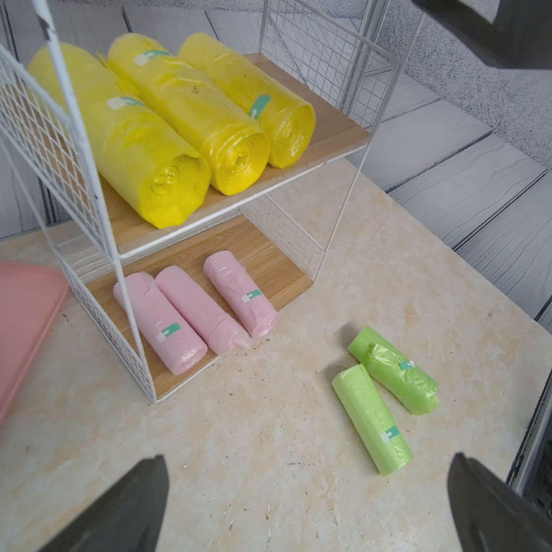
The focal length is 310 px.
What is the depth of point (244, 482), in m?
0.352
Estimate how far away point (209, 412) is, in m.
0.382
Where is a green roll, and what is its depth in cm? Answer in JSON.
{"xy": [354, 386], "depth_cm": 41.0}
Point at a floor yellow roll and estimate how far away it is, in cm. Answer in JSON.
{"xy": [155, 169], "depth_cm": 17.4}
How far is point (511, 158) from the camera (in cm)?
60.9
